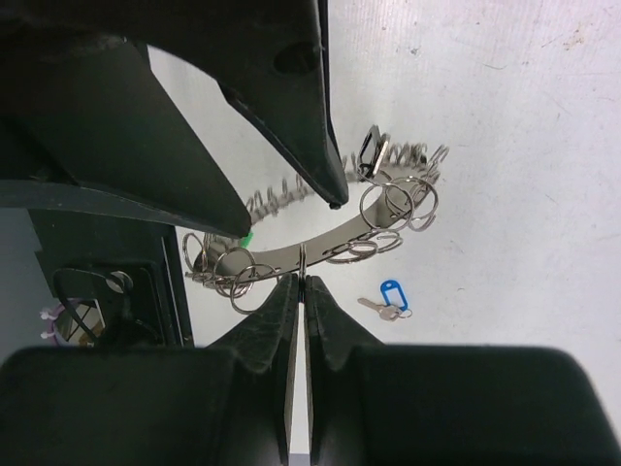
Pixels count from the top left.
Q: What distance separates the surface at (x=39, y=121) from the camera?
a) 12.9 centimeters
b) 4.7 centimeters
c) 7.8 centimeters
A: c)
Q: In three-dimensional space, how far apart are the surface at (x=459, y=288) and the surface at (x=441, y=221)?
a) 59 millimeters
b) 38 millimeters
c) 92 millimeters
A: c)
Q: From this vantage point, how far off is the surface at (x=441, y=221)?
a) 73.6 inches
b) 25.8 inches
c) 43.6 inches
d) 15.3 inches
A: d)
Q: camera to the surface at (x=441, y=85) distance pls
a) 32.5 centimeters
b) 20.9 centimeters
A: a)
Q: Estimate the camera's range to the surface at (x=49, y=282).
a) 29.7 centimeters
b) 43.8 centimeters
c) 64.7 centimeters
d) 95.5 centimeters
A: b)
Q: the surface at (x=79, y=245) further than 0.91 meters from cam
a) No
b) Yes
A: a)
